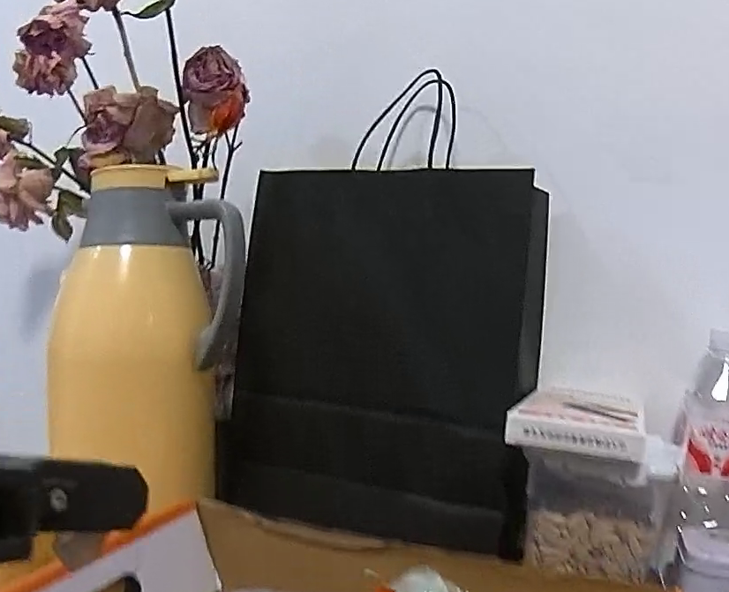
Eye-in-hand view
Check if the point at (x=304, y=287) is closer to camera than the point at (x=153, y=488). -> no
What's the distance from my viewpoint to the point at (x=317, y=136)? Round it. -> 69 centimeters
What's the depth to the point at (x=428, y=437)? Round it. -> 51 centimeters
